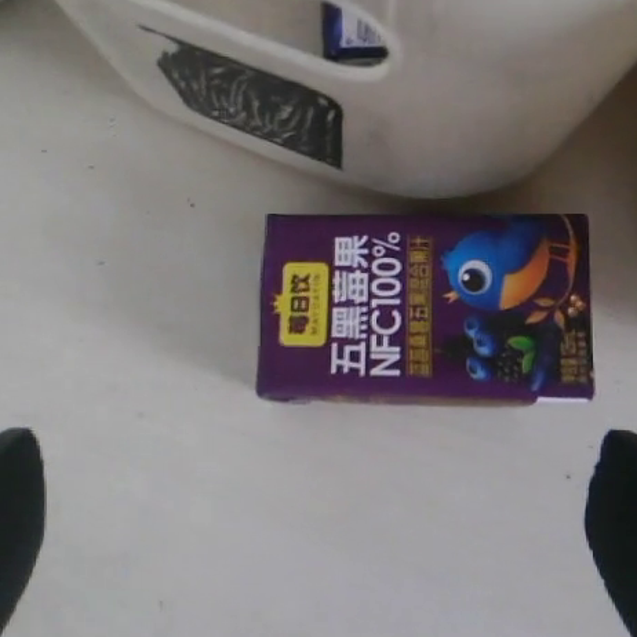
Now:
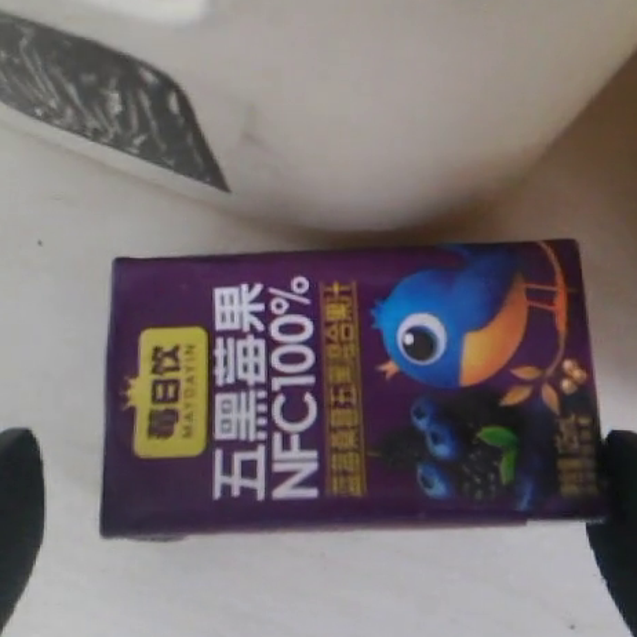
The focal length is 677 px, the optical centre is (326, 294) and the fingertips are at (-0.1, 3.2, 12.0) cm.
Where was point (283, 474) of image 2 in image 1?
[377, 361]
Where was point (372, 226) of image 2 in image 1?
[434, 196]
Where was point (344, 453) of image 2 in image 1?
[418, 349]
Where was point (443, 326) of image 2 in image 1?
[490, 269]
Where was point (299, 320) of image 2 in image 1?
[392, 261]
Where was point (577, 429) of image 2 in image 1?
[575, 340]
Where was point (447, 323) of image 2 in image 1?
[493, 267]
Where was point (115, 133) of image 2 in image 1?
[270, 129]
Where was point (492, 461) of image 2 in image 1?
[517, 358]
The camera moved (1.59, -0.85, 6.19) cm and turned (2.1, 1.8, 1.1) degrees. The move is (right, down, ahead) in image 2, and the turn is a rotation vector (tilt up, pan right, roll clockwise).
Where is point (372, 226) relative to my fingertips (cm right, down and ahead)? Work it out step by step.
Same point in image 1: (434, 196)
Lens distortion: small
With the camera's turn undone = (434, 196) rotated by (-2.1, -1.8, -1.1) degrees = (410, 220)
Parallax in x = 410 − 372 = 38 px
Pixels from centre = 410 − 326 = 84 px
Depth = (focal length × move right − pixels from centre × move ahead) ÷ parallax = (677 × 1.59 − 84 × 6.19) ÷ 38 = (1076.43 − 519.96) ÷ 38 = 556.47 ÷ 38 = 14.6 cm
Right of the camera = (x − centre x) × depth ÷ focal length = (372 − 326) × 14.6 ÷ 677 = 1.0 cm
Down from the camera = (y − centre y) × depth ÷ focal length = (226 − 294) × 14.6 ÷ 677 = -1.5 cm
From the fingertips = (right, down, depth) − fingertips = (1.0, -1.5, 14.6) − (-0.1, 3.2, 12.0) = (1.1, -4.7, 2.6) cm
Would the fingertips close on that exact spot? no
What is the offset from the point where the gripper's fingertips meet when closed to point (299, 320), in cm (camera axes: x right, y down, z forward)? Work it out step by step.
Same point in image 1: (392, 261)
Lens distortion: small
With the camera's turn undone = (392, 261) rotated by (-2.1, -1.8, -1.1) degrees = (370, 285)
Parallax in x = 370 − 299 = 71 px
Pixels from centre = 370 − 326 = 44 px
Depth = (focal length × move right − pixels from centre × move ahead) ÷ parallax = (677 × 1.59 − 44 × 6.19) ÷ 71 = (1076.43 − 272.36) ÷ 71 = 804.07 ÷ 71 = 11.3 cm
Right of the camera = (x − centre x) × depth ÷ focal length = (299 − 326) × 11.3 ÷ 677 = -0.5 cm
Down from the camera = (y − centre y) × depth ÷ focal length = (320 − 294) × 11.3 ÷ 677 = 0.4 cm
From the fingertips = (right, down, depth) − fingertips = (-0.5, 0.4, 11.3) − (-0.1, 3.2, 12.0) = (-0.4, -2.8, -0.7) cm
Would the fingertips close on that exact spot? no
